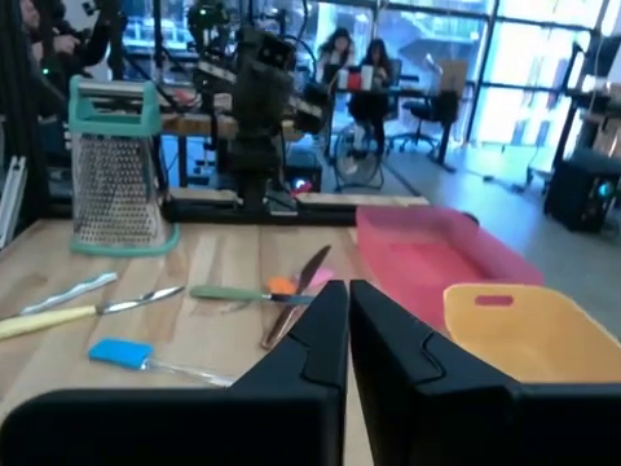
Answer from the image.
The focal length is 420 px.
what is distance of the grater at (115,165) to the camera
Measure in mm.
588 mm
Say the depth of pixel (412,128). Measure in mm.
4756 mm
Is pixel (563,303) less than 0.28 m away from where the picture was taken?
no
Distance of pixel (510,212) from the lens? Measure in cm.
348.7 cm
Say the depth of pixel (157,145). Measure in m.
0.611 m
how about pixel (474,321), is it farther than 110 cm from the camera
no
